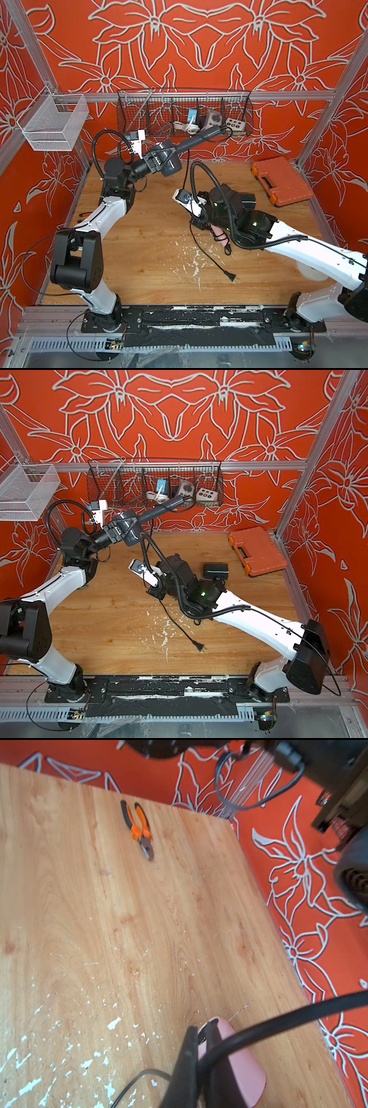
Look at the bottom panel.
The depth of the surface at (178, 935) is 0.44 meters.
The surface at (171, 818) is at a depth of 0.58 meters.
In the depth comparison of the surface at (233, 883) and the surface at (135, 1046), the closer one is the surface at (135, 1046).
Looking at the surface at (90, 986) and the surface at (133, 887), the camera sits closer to the surface at (90, 986).
